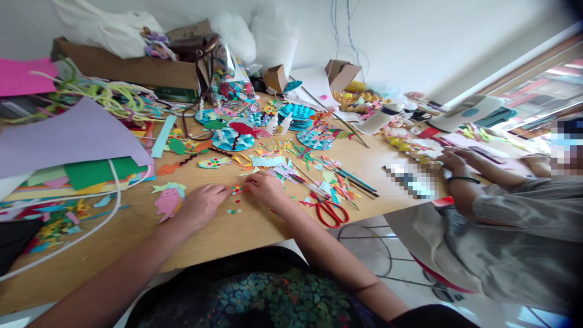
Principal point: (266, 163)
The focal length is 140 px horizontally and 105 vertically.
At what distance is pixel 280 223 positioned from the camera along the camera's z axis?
0.301 meters

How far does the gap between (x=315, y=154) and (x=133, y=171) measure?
506 mm

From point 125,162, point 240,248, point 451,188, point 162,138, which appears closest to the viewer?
point 240,248

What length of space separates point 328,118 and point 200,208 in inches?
30.74

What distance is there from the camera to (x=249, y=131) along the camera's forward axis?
0.380m

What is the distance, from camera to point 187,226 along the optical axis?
0.749 ft

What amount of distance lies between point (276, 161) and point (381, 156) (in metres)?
0.468

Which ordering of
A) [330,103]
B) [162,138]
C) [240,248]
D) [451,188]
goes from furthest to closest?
[330,103]
[451,188]
[162,138]
[240,248]

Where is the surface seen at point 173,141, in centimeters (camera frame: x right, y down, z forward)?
(-26.0, -8.1, 39.8)

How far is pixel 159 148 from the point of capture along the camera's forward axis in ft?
1.227

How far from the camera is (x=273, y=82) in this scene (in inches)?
28.79

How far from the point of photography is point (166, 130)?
418 mm

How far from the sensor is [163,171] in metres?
0.343

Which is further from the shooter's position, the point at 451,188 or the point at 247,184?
the point at 451,188

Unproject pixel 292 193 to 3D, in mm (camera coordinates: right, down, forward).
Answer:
(69, 102, 368)

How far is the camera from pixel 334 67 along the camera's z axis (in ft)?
2.813

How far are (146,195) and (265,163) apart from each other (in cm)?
28.6

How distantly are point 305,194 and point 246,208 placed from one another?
15.6 cm

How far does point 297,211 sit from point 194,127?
17.79 inches

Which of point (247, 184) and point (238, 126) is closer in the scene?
point (247, 184)

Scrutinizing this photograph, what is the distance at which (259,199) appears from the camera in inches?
11.41

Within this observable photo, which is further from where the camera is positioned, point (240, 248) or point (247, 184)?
point (247, 184)

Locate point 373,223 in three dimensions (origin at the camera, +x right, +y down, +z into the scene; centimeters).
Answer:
(82.6, 61.2, 110.2)
